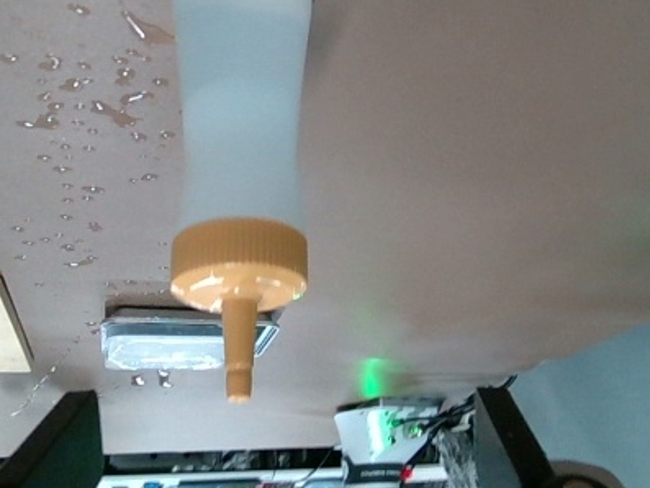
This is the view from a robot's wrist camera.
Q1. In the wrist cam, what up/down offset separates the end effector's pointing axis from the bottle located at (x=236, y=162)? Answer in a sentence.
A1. Seen from the wrist camera, the bottle located at (x=236, y=162) sits off the gripper axis vertically, at 5.1 cm up.

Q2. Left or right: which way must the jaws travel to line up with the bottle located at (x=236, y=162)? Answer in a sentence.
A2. Relative to my fingers, the bottle located at (x=236, y=162) is on my left.

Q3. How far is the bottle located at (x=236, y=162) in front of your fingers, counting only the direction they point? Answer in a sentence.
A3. Projected onto the approach axis, the distance from the fingertips to the bottle located at (x=236, y=162) comes to 8.9 cm.

